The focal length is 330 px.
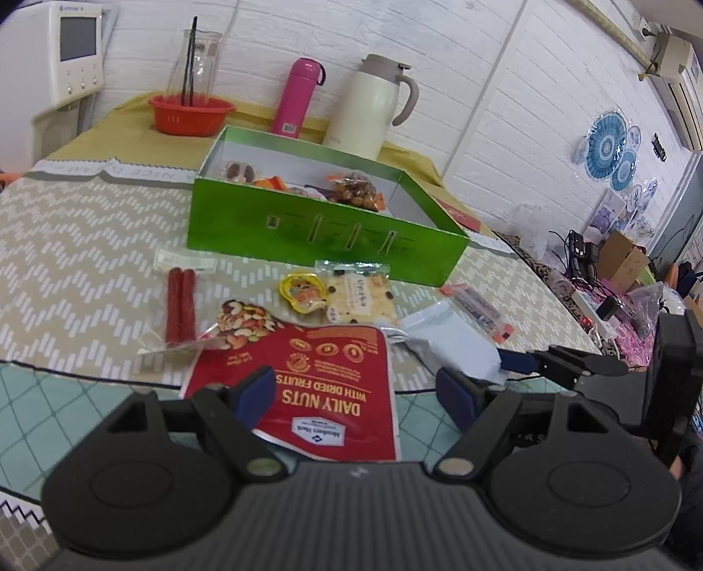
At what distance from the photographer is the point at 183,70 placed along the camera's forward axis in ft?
1.418

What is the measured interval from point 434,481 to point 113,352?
7.80 inches

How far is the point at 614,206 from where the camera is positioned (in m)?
1.192

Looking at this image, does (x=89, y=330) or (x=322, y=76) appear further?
(x=322, y=76)

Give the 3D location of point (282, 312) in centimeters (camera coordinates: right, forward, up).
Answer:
(-6.1, 24.6, -1.6)

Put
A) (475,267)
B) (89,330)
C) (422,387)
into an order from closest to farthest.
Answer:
1. (89,330)
2. (422,387)
3. (475,267)

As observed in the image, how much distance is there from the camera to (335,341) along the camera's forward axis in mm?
222

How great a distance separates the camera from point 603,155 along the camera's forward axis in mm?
984

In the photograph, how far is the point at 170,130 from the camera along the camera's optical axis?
18.59 inches

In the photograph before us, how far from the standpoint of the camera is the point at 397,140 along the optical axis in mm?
792

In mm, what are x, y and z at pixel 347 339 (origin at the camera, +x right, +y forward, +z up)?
(-10, 226, -33)

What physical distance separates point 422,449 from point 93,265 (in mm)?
286

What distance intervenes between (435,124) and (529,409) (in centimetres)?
86.8

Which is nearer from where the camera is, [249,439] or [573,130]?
[249,439]

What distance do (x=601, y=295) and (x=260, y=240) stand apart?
1.221 m

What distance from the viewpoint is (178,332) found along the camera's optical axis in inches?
7.29

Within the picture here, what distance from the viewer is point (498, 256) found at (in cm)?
56.1

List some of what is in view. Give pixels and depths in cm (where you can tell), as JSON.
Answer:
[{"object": "pink flask", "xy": [299, 97], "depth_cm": 58.9}, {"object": "cream jug", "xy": [374, 106], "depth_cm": 61.0}, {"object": "red bowl", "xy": [191, 114], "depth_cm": 45.9}, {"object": "red nut pouch", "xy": [317, 387], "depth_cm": 18.5}, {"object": "cracker packet", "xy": [356, 294], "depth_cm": 27.4}, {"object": "glass carafe", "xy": [198, 62]}]
